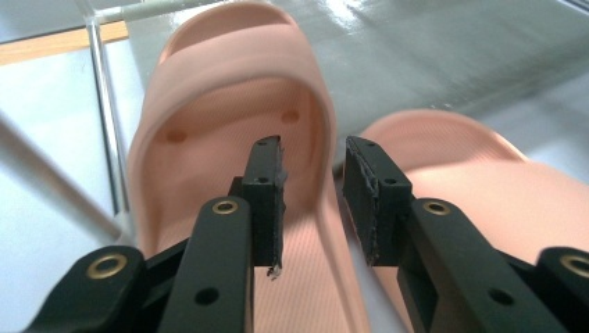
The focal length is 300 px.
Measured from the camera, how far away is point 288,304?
11.1 cm

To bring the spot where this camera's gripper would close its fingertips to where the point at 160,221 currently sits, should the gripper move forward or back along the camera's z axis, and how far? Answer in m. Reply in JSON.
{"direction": "forward", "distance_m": 0.019}

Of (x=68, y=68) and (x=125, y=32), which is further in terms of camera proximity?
(x=125, y=32)

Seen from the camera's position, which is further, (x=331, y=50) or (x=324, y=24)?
(x=324, y=24)

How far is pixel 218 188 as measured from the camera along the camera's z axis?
14.1 cm

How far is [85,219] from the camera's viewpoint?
0.12 m

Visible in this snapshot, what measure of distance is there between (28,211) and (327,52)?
9.63 inches

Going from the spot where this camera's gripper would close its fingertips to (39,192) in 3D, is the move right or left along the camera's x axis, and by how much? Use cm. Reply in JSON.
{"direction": "left", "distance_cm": 9.5}

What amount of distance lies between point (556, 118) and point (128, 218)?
0.30 metres

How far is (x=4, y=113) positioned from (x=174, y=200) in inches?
7.64

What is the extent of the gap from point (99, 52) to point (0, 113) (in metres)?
0.09

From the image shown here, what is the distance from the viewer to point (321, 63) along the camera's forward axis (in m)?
0.26

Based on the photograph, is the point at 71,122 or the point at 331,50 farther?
the point at 331,50

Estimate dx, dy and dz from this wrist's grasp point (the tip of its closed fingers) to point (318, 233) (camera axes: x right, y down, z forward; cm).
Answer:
(0.1, 2.7, 2.0)

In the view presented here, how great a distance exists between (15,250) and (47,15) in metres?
0.26

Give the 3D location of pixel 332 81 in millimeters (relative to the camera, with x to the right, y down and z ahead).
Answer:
(31, -70, 246)

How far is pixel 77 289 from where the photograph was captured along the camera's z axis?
0.05m

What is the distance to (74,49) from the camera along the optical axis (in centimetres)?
27.0

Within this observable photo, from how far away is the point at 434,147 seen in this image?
0.574 feet

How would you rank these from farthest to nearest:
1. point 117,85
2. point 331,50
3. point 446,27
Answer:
point 446,27 → point 331,50 → point 117,85

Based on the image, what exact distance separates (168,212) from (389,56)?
0.744 feet

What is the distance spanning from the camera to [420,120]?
0.555ft

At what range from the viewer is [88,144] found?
206 millimetres

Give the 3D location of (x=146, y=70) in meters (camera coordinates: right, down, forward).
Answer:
(-0.125, -0.082, 0.253)

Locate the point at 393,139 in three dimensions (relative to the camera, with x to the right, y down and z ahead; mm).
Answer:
(56, -16, 171)

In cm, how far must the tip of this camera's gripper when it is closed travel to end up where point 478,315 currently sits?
7.2

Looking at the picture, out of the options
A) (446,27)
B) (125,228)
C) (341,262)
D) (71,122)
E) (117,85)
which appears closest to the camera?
(341,262)
